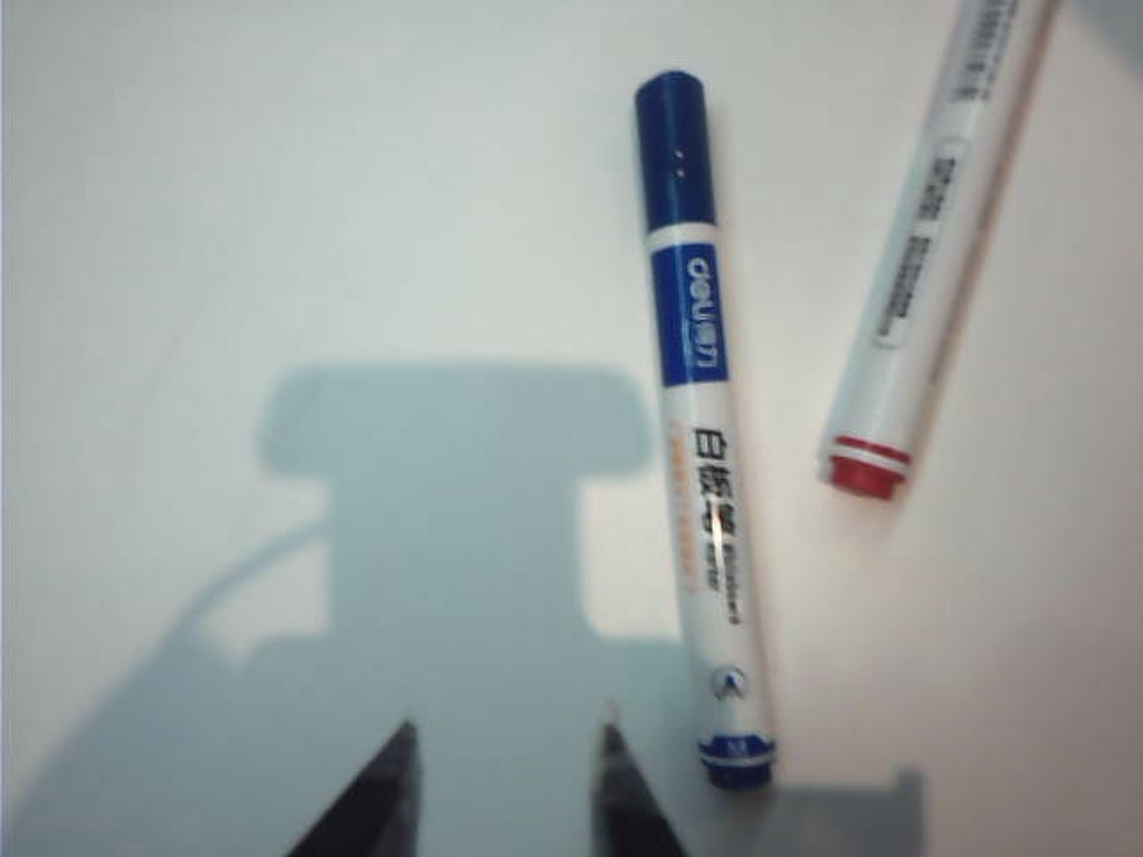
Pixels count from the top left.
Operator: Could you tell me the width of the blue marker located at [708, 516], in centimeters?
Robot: 1.3
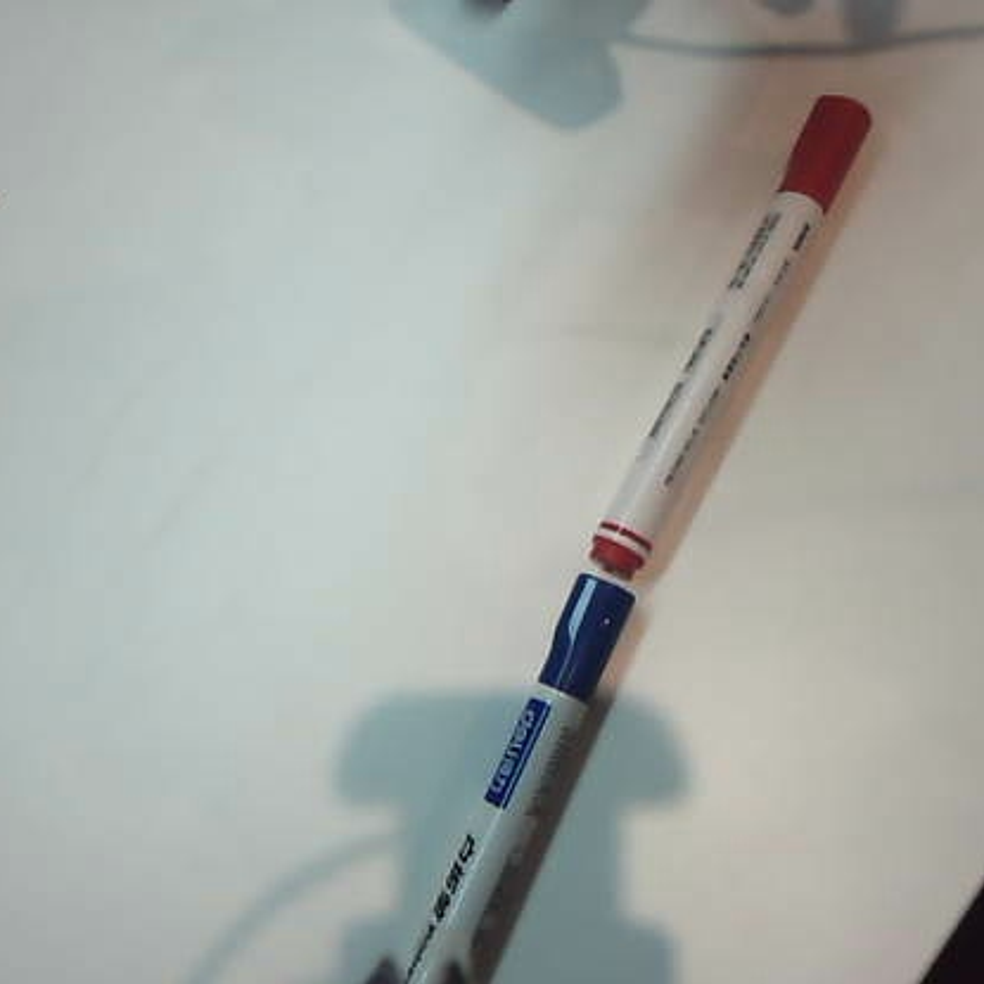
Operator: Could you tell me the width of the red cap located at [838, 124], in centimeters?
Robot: 1.5
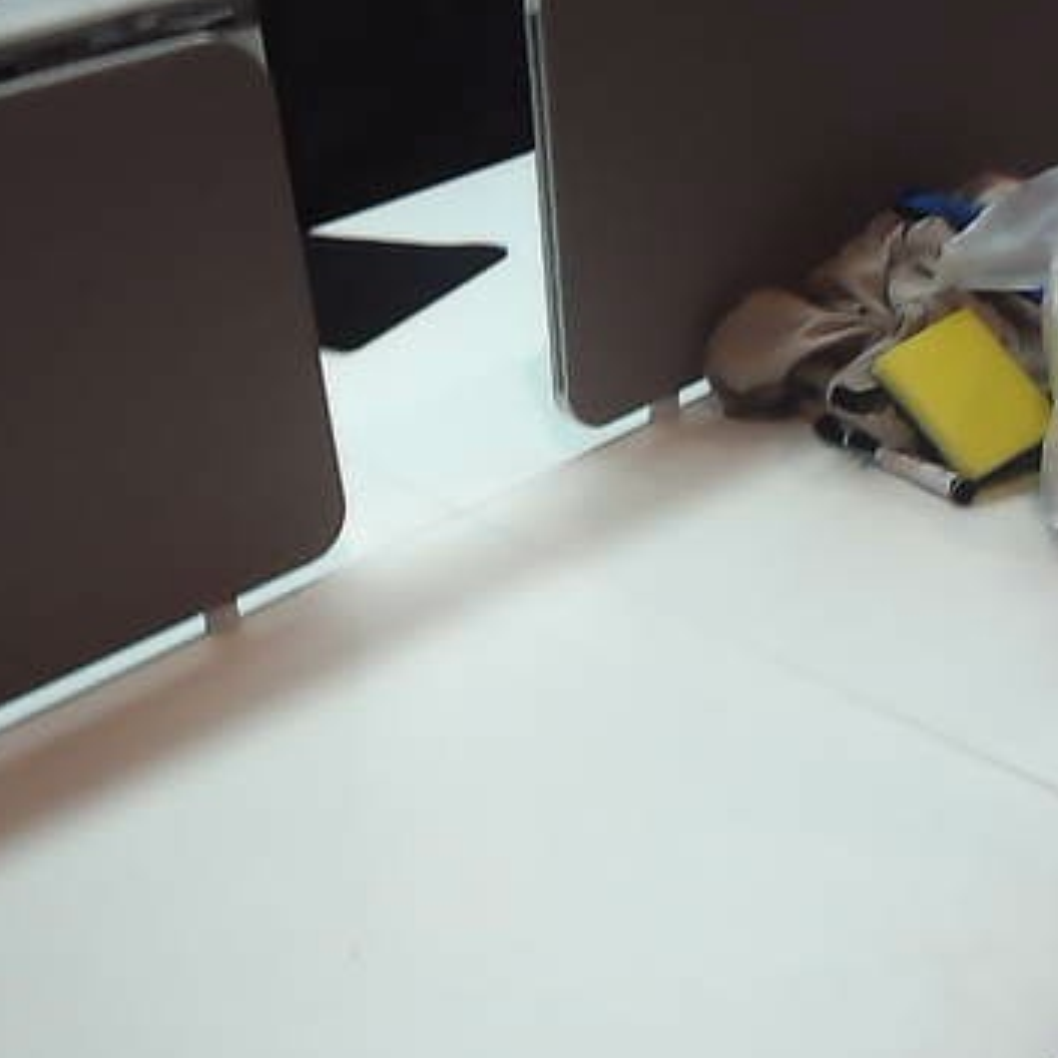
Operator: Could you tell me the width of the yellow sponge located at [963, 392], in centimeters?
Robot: 7.2
